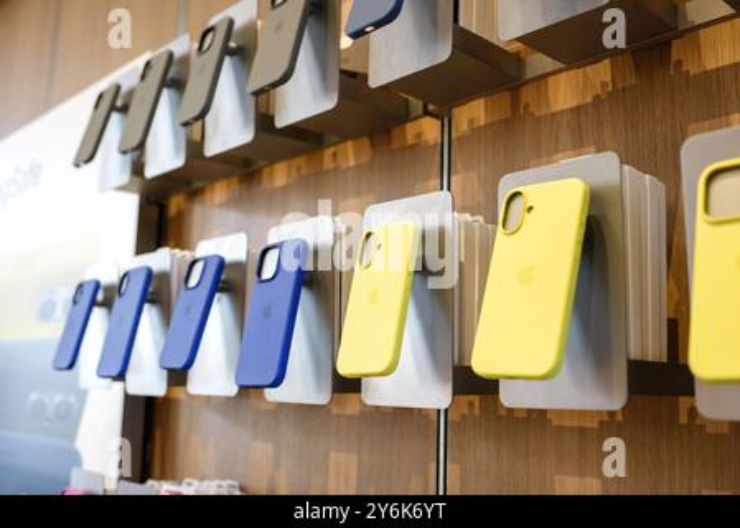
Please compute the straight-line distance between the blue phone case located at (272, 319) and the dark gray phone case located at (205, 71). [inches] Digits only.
14.0

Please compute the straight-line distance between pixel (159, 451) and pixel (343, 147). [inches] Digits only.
20.6

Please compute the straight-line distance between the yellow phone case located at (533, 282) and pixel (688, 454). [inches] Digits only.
9.0

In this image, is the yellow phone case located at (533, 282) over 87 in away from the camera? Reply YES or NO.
NO

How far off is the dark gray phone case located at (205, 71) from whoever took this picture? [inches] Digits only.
57.0

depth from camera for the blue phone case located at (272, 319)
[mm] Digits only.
1238

